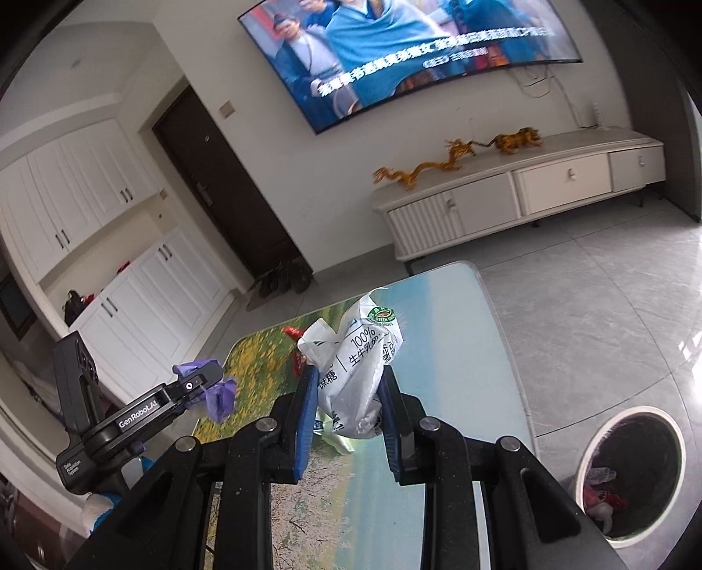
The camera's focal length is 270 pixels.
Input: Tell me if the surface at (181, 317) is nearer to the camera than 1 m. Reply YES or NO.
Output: NO
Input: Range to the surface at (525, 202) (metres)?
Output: roughly 0.950 m
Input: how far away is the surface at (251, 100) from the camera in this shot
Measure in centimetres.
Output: roughly 107.1 cm
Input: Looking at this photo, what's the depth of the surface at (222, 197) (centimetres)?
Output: roughly 210.3 cm
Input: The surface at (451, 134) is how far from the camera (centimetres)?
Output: roughly 104.3 cm
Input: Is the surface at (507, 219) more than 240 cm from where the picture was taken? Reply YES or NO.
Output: NO
